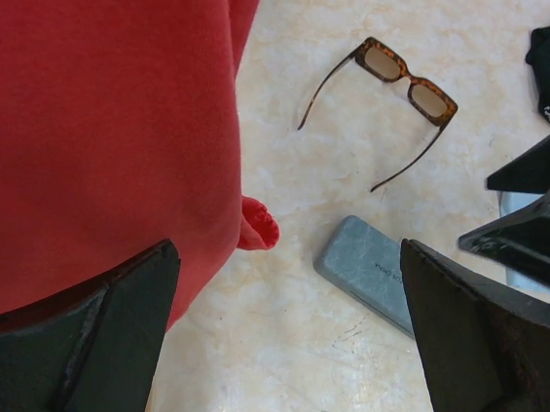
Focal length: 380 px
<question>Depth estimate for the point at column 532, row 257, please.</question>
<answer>About 26.1 cm</answer>
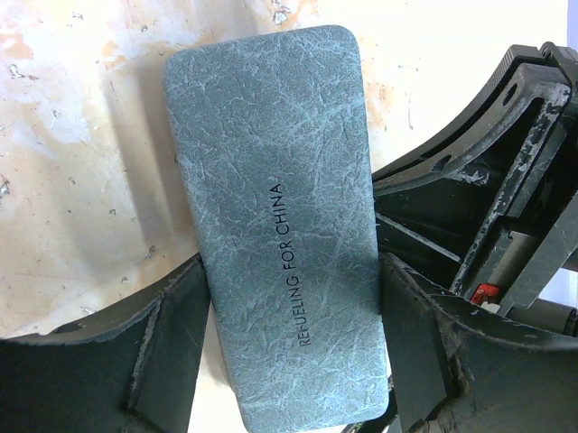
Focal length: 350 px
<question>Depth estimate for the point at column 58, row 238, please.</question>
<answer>About 12.6 cm</answer>
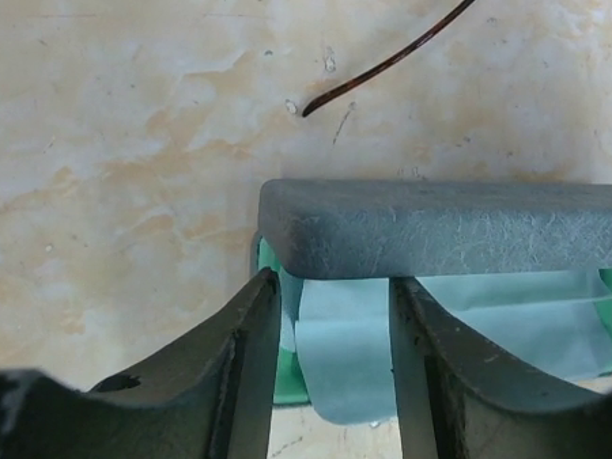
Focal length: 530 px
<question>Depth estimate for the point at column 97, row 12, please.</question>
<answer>About 19.4 cm</answer>
